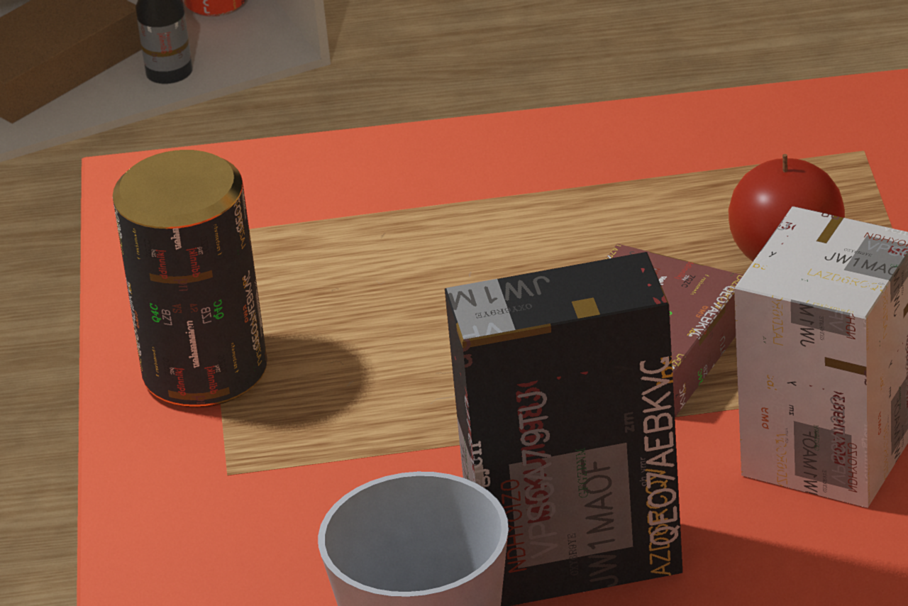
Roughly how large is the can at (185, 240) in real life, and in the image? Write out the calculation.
Actual size ≈ 13.4 cm
Endpoints: (171, 151), (213, 405)
Size in the image = √((213 - 171)² + (405 - 151)²) = 257 px
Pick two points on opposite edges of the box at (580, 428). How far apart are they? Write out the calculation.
Actual size ≈ 10.1 cm
Endpoints: (459, 440), (674, 419)
Size in the image = √((674 - 459)² + (440 - 419)²) = 216 px
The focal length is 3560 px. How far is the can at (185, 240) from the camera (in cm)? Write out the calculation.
Distance from the camera = focal length × actual size / size in the image = 3560 × 13.4 / 257 = 185.6 cm
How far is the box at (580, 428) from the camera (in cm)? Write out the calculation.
Distance from the camera = focal length × actual size / size in the image = 3560 × 10.1 / 216 = 166.5 cm
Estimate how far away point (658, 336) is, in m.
1.622
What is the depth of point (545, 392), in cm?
162.8
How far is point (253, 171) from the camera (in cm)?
201.2
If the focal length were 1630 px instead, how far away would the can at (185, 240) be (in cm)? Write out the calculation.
Distance from the camera = focal length × actual size / size in the image = 1630 × 13.4 / 257 = 85.0 cm
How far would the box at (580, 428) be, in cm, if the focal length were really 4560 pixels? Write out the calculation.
Distance from the camera = focal length × actual size / size in the image = 4560 × 10.1 / 216 = 213.2 cm
